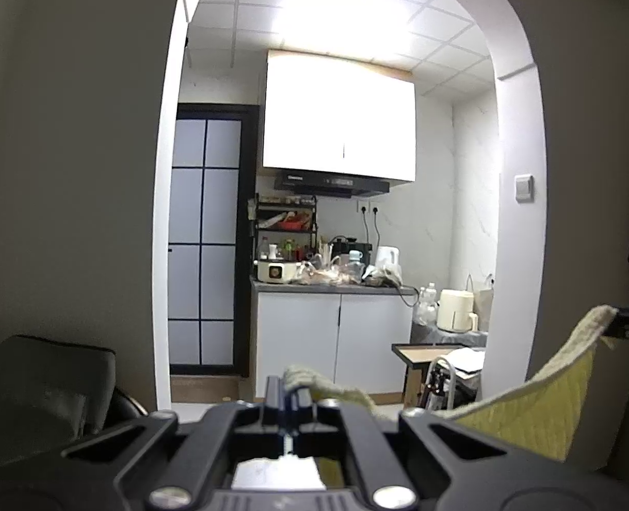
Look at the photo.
In camera coordinates, the dark chair at (39, 396) has a depth of 0.58 metres.
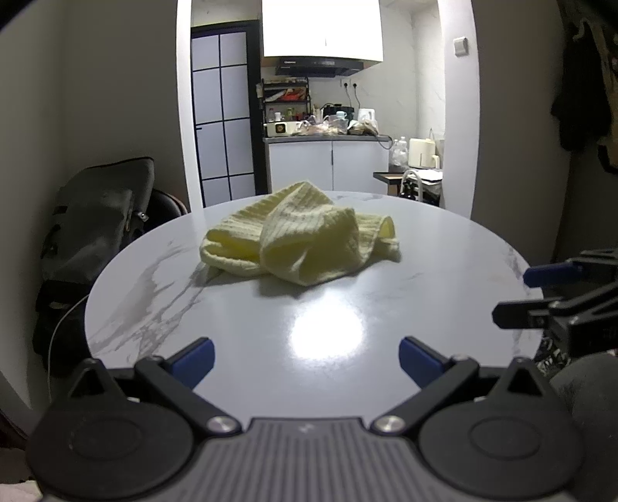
In camera coordinates, the pale yellow ribbed towel at (299, 236) has a depth of 0.27 metres.
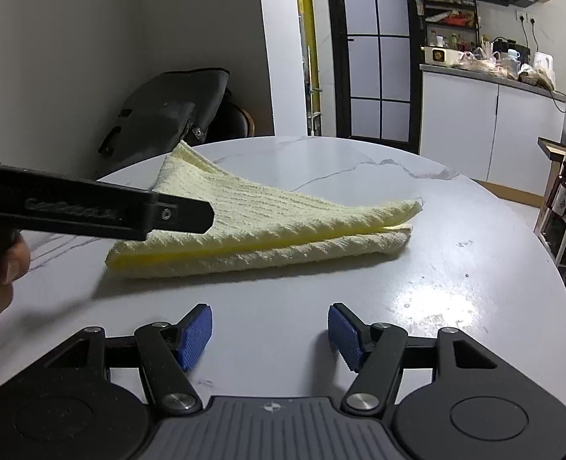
In camera coordinates, the towel at (258, 226) has a depth of 0.22 metres.
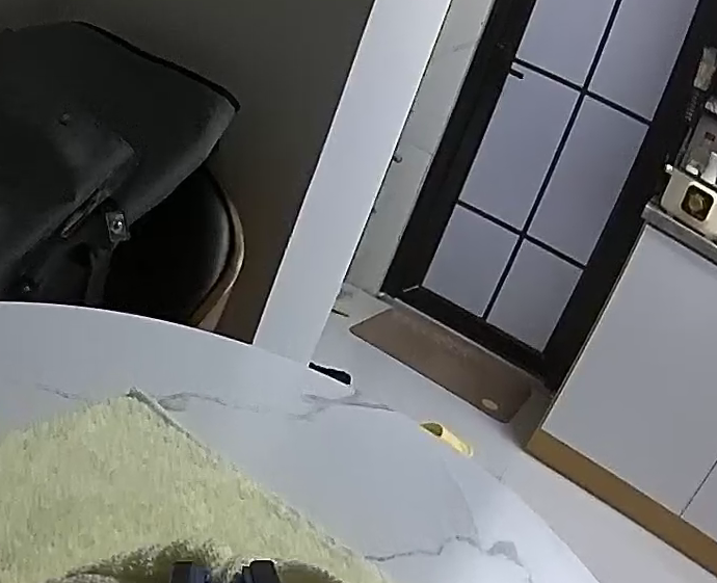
In camera coordinates, pixel (684, 104) has a depth of 2.21 metres.
